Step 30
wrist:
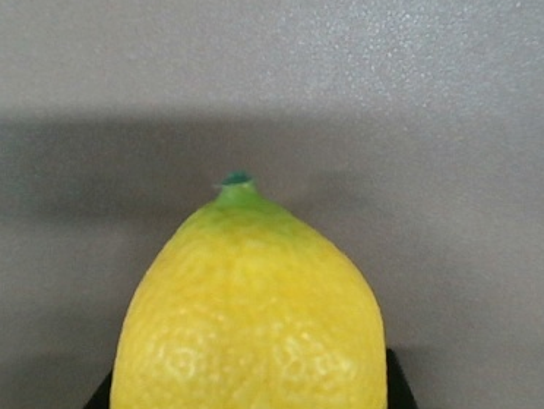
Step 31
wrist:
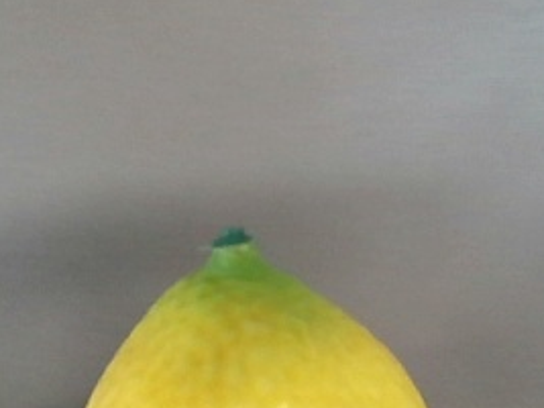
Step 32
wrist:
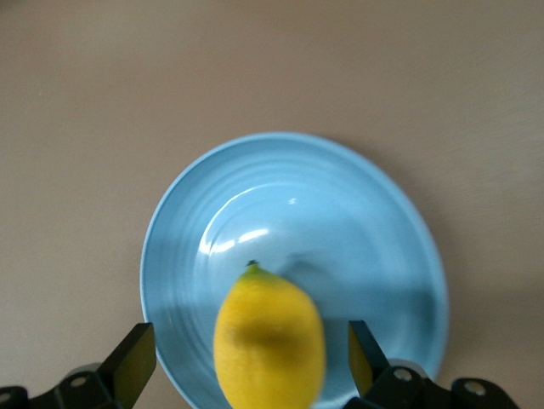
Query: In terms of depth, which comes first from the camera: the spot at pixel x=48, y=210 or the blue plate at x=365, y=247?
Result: the blue plate at x=365, y=247
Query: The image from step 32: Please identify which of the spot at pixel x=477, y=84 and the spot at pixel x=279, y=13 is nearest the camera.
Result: the spot at pixel x=477, y=84
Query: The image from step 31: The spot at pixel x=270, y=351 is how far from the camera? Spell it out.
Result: twelve centimetres
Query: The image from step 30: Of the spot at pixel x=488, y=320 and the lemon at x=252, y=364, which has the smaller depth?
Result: the lemon at x=252, y=364
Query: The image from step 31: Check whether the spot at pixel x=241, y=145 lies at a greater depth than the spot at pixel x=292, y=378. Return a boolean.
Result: true
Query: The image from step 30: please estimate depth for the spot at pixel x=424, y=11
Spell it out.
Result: fourteen centimetres
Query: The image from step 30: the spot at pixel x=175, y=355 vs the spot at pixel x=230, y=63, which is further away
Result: the spot at pixel x=230, y=63
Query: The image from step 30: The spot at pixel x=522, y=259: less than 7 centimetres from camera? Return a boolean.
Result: false
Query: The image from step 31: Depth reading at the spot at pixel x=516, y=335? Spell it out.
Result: twenty-four centimetres
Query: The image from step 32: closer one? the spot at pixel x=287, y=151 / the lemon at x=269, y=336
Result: the lemon at x=269, y=336
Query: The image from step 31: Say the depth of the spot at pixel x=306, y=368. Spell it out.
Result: eleven centimetres
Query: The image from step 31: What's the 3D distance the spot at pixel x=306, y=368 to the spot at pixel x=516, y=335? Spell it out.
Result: fifteen centimetres
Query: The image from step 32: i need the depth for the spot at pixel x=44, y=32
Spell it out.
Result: thirty centimetres
